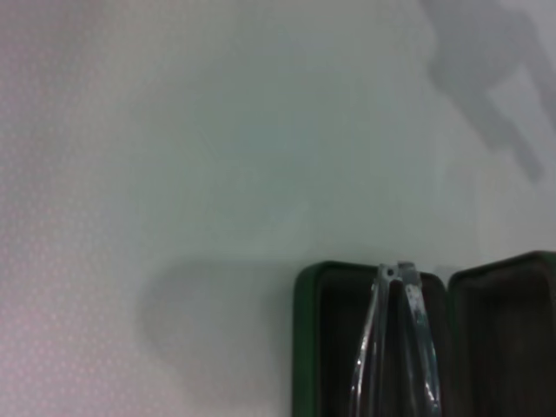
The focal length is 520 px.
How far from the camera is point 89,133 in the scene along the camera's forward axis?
6.99 inches

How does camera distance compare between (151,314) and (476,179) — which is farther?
(476,179)

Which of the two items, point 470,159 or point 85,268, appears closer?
point 85,268

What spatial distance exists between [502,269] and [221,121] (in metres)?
0.116

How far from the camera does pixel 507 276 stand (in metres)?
0.184

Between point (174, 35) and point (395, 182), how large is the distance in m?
0.114

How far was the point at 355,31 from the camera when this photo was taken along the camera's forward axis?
249 mm

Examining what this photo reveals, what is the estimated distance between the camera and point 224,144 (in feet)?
0.661

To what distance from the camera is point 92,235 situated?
17.1 centimetres

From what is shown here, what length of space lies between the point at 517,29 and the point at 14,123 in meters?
0.278

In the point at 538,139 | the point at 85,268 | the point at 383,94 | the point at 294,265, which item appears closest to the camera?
the point at 85,268

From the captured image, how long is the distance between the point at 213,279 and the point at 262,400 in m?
0.046

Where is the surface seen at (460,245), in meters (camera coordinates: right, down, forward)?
(0.084, 0.017, 0.251)

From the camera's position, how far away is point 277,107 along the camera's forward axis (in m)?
0.218

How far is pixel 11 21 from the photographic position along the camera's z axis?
17.4 centimetres

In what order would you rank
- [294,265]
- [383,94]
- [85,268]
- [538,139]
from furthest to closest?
[538,139]
[383,94]
[294,265]
[85,268]

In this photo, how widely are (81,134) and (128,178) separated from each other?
0.068 feet

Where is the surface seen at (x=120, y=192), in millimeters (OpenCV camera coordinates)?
(-55, -6, 178)

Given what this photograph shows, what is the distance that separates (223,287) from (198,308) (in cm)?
1.2

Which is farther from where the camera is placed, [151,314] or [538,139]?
[538,139]

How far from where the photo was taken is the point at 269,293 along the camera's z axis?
0.644ft

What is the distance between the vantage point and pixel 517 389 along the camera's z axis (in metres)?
0.184

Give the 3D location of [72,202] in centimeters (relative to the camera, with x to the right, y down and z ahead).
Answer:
(-6.8, -0.2, 17.0)
